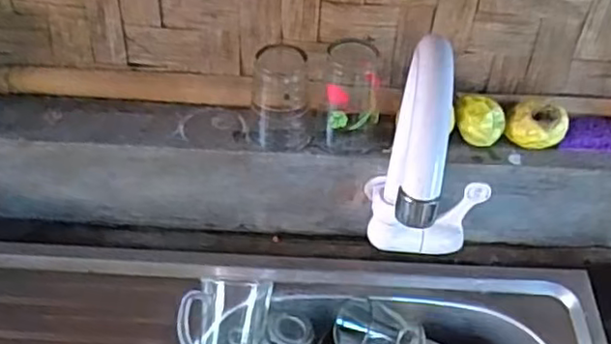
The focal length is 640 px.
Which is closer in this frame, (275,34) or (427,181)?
(427,181)

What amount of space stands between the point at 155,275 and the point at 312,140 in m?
0.220

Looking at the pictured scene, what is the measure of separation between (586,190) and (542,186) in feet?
0.154

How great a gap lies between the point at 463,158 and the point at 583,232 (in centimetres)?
18.1

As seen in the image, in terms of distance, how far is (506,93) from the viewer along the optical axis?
67.3 cm

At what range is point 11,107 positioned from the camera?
677mm

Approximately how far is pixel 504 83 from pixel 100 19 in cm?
41.9

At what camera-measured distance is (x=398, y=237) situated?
60.1 cm

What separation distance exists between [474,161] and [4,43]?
49.5 cm

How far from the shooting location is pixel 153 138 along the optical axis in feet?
2.108

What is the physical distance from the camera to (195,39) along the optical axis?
25.50 inches

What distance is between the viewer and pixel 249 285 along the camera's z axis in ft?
2.100

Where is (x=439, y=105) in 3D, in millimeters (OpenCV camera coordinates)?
(75, -37, 356)

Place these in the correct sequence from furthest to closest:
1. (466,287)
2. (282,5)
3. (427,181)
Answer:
(466,287) → (282,5) → (427,181)

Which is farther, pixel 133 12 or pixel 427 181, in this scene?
pixel 133 12

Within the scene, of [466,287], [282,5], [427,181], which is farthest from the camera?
[466,287]

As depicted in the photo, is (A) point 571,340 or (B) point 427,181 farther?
(A) point 571,340

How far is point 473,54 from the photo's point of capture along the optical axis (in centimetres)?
65.0

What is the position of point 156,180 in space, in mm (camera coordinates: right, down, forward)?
(-157, 9, 671)

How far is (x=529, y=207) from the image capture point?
669 millimetres

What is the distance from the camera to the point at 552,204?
26.21 inches

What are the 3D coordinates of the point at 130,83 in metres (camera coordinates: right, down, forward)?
(-0.188, -0.095, 0.686)

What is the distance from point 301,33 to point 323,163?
0.133 metres
